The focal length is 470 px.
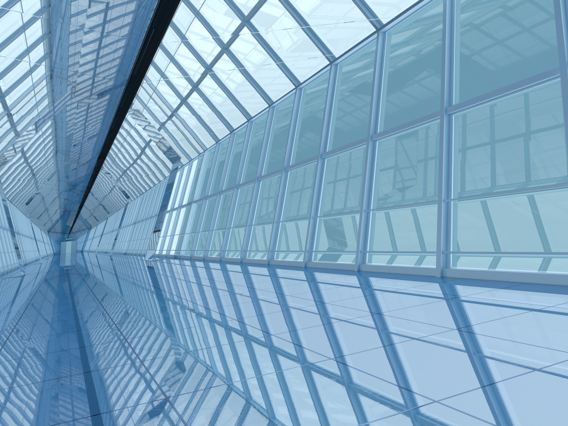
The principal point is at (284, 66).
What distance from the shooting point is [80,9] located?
20.1 ft

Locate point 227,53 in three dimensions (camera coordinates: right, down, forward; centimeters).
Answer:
(-102, -24, 841)

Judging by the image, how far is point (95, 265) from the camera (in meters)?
20.2

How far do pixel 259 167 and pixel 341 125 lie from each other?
2770 centimetres

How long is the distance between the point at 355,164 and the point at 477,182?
15749mm

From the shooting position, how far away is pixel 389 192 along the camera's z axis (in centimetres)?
4104

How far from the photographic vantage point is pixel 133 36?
6.75 m

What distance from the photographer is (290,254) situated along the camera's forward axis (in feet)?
102

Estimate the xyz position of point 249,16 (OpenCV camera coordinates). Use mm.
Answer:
(-515, -739, 6977)

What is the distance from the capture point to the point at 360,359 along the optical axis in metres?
2.84

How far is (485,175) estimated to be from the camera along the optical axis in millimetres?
47839

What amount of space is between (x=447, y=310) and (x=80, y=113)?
9166 mm

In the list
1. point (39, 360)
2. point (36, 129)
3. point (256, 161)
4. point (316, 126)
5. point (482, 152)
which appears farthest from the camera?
point (482, 152)

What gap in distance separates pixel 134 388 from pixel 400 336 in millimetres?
1780

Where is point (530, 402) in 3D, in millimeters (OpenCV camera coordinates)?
(1041, 1423, 1987)

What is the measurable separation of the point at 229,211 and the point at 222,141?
4756 millimetres

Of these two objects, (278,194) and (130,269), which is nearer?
(278,194)

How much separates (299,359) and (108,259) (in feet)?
93.0

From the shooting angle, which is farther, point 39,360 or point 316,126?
point 316,126

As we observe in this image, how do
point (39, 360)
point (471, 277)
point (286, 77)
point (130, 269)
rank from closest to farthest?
point (39, 360) → point (471, 277) → point (286, 77) → point (130, 269)

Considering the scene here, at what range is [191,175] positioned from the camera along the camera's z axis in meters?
21.6

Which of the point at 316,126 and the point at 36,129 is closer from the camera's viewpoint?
the point at 36,129

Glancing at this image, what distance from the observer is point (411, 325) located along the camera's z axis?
3573 millimetres
